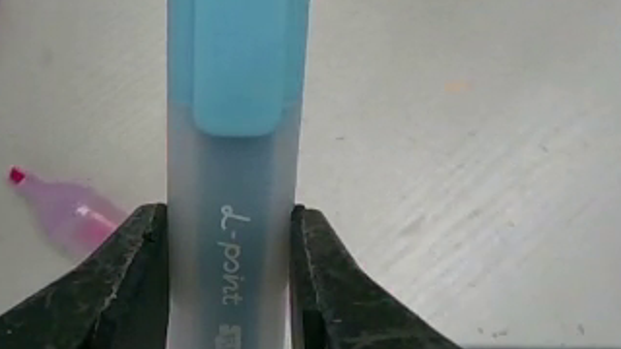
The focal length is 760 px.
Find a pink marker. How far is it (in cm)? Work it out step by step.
Position in the image: (76, 220)
Edges: (44, 229), (75, 182)
Apparent size = √((75 - 44)² + (229 - 182)²) = 56 px
True size ≈ 2.0 cm
Distance from the camera = focal length × true size / apparent size = 760 × 2.0 / 56 = 27.1 cm
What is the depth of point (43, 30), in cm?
28.4
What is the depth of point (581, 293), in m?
0.299
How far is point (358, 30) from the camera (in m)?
0.298
